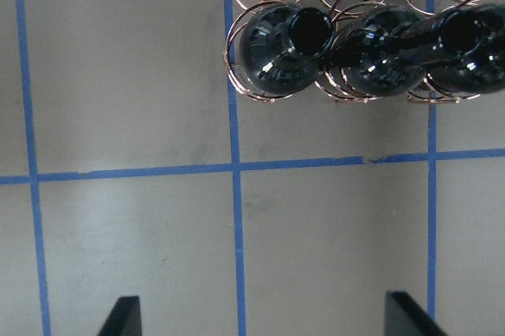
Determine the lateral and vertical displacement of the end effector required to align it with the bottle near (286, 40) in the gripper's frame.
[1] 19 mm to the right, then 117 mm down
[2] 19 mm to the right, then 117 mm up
[2] 19 mm to the right, then 117 mm up
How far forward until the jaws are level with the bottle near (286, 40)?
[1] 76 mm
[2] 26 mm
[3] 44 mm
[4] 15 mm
[1] 76 mm
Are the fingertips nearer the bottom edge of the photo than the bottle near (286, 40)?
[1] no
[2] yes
[2] yes
